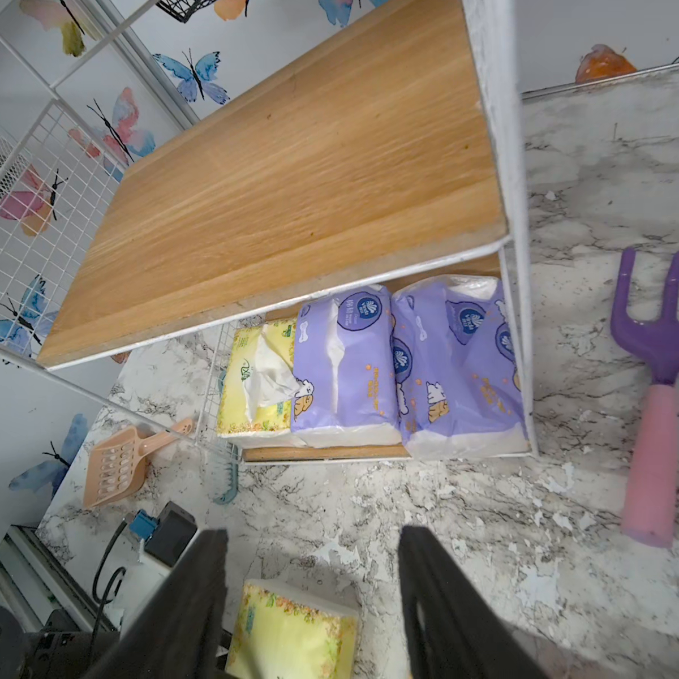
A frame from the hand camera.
Prompt: Moving the purple pack at (456, 373) which way, left or right, would make it more off-centre in the picture?
Response: right

Prompt: If I flick the purple pack at (456, 373) sideways toward whichever left-or-right border of the image is farthest, does it go right or left?
Response: left

Prompt: A puck slides from the purple fork at (671, 345) horizontally toward the right border of the image. Will it go over the image's central vertical line?
Response: no

